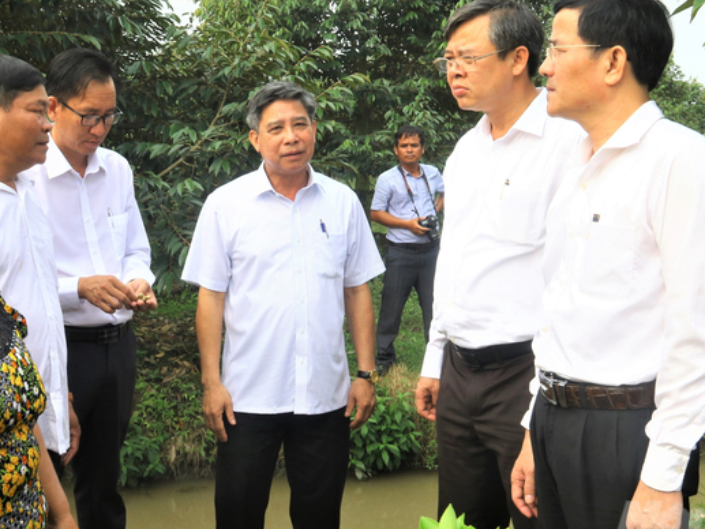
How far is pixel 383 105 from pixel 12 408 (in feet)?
37.2

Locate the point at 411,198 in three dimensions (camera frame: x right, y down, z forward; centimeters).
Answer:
(54, -61, 689)

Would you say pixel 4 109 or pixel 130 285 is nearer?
pixel 4 109

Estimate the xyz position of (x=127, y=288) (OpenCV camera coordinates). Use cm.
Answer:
(-83, 9, 270)

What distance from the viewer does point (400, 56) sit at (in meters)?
13.1

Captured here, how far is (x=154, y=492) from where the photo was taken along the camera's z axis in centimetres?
538

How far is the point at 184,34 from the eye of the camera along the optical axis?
6111mm

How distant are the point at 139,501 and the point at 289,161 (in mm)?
3427

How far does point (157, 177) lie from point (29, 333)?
11.1 ft

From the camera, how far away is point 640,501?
1581mm

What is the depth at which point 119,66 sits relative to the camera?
20.3 ft

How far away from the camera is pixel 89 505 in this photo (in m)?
2.98

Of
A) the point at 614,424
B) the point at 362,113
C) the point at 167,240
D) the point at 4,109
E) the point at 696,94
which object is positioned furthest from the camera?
the point at 696,94

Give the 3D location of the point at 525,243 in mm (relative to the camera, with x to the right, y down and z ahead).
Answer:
(558, -68, 2410)

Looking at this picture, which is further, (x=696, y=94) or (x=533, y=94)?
(x=696, y=94)

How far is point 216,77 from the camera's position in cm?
589

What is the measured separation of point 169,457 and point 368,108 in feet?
27.8

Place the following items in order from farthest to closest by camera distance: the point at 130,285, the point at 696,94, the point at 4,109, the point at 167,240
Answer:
the point at 696,94 > the point at 167,240 > the point at 130,285 > the point at 4,109

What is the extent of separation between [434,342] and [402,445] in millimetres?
3049

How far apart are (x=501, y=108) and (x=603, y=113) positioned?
2.39 ft

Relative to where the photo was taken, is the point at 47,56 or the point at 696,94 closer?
the point at 47,56

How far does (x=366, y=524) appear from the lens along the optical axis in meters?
4.96

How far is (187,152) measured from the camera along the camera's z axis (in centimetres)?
566
